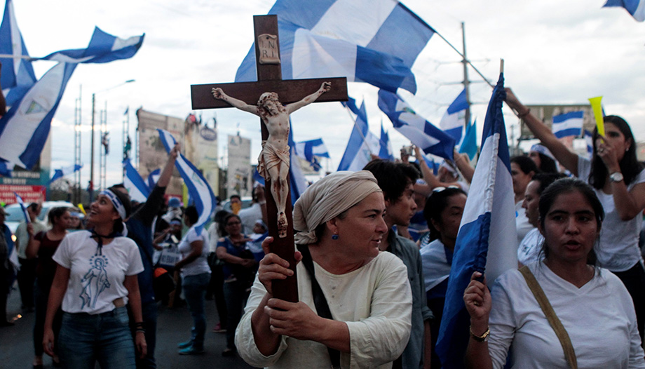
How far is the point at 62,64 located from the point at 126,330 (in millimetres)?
2886

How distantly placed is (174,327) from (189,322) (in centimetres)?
47

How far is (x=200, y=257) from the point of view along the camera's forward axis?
740 cm

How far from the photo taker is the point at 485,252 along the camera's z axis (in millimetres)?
2279

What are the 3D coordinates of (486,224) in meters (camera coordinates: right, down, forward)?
(0.72, 0.18, 2.33)

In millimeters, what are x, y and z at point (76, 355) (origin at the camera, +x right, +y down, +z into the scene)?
(-1692, 1172, 3672)

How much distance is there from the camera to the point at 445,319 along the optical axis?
2.35 meters

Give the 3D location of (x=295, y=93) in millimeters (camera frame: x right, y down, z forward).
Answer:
(-114, -384, 2262)

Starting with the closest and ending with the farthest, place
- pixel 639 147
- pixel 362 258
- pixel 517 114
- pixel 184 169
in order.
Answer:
pixel 362 258
pixel 517 114
pixel 184 169
pixel 639 147

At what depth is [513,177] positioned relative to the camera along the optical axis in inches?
184

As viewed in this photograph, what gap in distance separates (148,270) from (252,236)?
302cm

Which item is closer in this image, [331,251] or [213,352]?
[331,251]

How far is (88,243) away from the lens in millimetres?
3998

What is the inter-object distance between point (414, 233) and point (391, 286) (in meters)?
3.58

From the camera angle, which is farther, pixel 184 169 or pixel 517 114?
pixel 184 169

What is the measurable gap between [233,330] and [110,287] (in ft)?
10.3

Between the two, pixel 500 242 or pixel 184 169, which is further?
pixel 184 169

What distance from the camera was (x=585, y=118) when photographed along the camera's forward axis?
37938 millimetres

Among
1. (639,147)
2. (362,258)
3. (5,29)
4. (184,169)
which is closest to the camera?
(362,258)

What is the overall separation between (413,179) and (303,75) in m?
1.54

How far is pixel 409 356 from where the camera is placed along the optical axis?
8.82 ft

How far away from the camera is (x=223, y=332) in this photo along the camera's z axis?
27.5 ft

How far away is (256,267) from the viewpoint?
6738 millimetres
